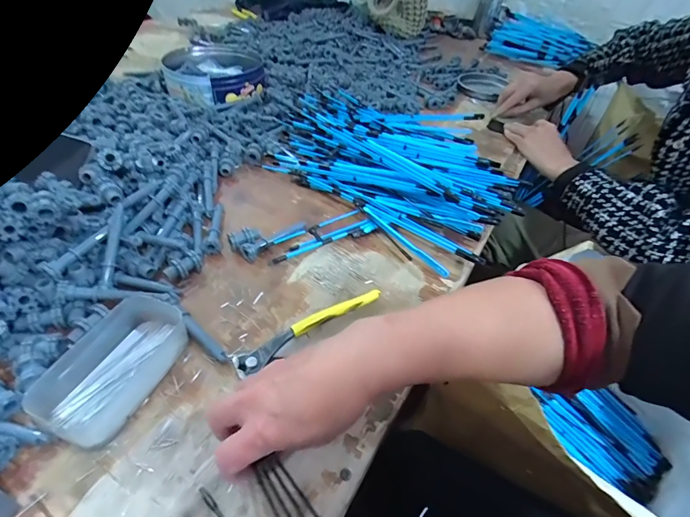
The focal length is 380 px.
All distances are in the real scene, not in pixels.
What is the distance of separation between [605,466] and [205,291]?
65.2cm

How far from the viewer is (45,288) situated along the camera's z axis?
13.89 inches

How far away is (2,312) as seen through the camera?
1.077 ft

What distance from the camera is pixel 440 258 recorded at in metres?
0.47

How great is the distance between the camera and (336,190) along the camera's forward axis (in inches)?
21.22

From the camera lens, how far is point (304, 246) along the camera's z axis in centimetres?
46.5

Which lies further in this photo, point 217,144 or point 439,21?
point 439,21

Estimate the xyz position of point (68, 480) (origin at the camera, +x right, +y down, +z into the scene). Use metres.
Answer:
(-0.197, 0.158, 0.269)

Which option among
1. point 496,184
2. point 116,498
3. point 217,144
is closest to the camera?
point 116,498

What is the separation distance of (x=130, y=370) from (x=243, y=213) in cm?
24.2

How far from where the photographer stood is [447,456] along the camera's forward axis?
0.45 metres

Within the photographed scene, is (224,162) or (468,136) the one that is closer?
(224,162)

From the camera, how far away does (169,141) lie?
55.3 centimetres

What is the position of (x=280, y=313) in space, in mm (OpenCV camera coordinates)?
(-67, 57, 391)

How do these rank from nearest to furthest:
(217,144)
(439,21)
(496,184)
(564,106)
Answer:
(496,184) < (217,144) < (564,106) < (439,21)

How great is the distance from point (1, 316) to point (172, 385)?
161 millimetres

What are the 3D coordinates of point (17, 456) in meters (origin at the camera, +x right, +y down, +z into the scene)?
(-0.240, 0.145, 0.277)

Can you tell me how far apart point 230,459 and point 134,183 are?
0.38 meters

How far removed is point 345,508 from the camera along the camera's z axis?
0.896ft

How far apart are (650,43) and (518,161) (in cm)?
44.2

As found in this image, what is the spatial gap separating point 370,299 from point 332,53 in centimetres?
88.0

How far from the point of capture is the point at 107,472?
27.4 cm

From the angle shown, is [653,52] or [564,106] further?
[564,106]
